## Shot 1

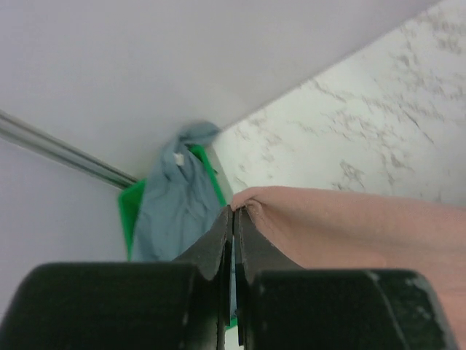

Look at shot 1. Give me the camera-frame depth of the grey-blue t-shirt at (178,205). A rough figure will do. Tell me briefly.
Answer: It's 67 centimetres away.
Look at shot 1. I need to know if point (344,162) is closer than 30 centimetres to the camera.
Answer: no
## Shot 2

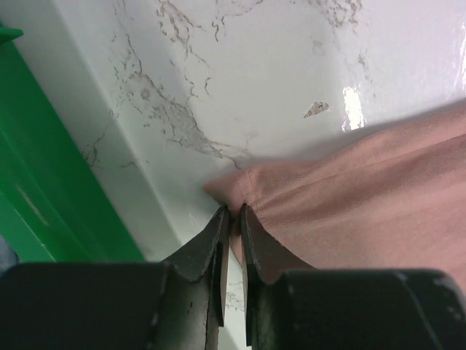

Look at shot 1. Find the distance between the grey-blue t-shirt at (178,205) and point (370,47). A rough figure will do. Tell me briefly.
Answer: Roughly 57 centimetres in a straight line.
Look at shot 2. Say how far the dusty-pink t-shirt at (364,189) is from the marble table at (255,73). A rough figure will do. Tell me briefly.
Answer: About 8 centimetres apart.
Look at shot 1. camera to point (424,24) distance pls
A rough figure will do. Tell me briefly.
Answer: Point (424,24) sits about 61 centimetres away.
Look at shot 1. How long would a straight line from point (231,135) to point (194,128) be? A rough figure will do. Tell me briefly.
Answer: Around 10 centimetres.
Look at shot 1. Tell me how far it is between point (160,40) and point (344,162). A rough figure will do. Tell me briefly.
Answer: Somewhere around 40 centimetres.
